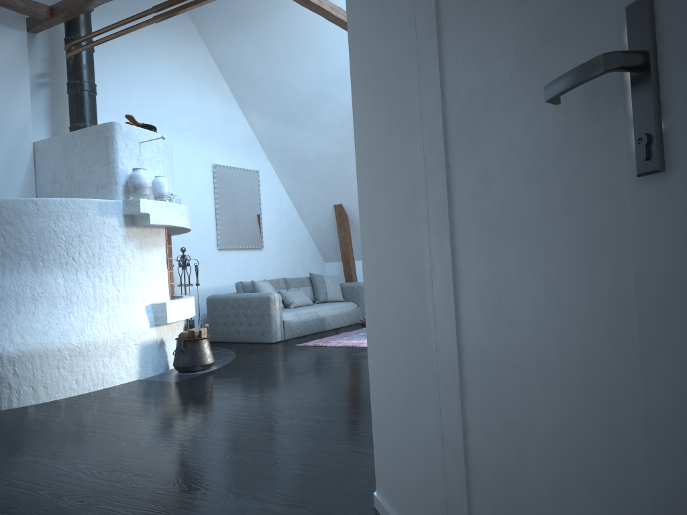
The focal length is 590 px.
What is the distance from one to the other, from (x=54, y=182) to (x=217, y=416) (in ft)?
10.9

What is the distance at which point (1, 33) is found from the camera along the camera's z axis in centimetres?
570

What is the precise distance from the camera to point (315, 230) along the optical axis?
397 inches

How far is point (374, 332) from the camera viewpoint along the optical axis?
2.10 meters

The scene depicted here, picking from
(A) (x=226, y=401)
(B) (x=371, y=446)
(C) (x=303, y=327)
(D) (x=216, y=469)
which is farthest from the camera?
(C) (x=303, y=327)

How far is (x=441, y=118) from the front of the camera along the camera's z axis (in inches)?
54.1

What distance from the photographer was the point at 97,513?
2291 millimetres

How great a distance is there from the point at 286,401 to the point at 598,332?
3359 mm

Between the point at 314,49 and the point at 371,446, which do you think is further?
the point at 314,49

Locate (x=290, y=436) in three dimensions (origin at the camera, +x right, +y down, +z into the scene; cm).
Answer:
(-28, 95, 318)

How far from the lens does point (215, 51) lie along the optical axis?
8336 millimetres

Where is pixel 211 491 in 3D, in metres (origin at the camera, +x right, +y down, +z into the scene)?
(-0.54, 0.96, 2.44)

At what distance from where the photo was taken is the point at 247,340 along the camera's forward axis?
736 centimetres

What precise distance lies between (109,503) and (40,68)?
5.33 metres

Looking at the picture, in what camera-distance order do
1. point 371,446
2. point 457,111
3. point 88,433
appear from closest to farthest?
point 457,111
point 371,446
point 88,433

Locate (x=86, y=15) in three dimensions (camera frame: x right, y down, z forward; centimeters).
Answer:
(-266, -251, 616)

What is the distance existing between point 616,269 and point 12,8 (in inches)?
251

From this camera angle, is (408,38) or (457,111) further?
(408,38)

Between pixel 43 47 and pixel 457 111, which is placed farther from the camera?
pixel 43 47

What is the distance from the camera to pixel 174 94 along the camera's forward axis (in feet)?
25.5

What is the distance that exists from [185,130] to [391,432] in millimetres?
6752

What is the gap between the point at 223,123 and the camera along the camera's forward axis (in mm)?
8532

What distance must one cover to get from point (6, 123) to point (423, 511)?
5.65 meters
